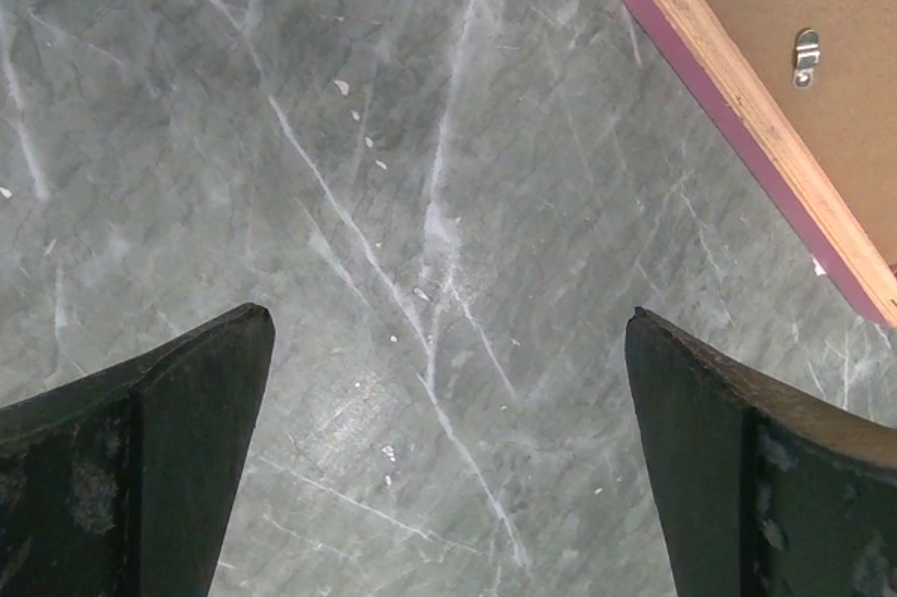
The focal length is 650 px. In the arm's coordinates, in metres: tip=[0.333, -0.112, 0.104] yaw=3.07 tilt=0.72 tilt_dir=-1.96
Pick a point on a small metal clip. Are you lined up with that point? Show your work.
Small metal clip: pixel (806, 42)
Spot straight below the gripper: (389, 235)
Gap right in the picture ≈ 0.164 m
Gap up in the picture ≈ 0.073 m
Picture right, in the arm's axes = (cos(yaw), sin(yaw)) = (cos(3.07), sin(3.07)) = (-0.997, 0.072)
Picture up, in the arm's axes = (-sin(yaw), cos(yaw)) = (-0.072, -0.997)
Move = gap right * picture right + gap up * picture up = 0.164 * (-0.997, 0.072) + 0.073 * (-0.072, -0.997) = (-0.169, -0.061) m
Goal = tip + move = (0.333, -0.112) + (-0.169, -0.061) = (0.164, -0.173) m
Distance to move = sqrt((-0.169)^2 + (-0.061)^2) = 0.180 m
Lined up (within 0.02 m)? 0.180 >= 0.02, so no
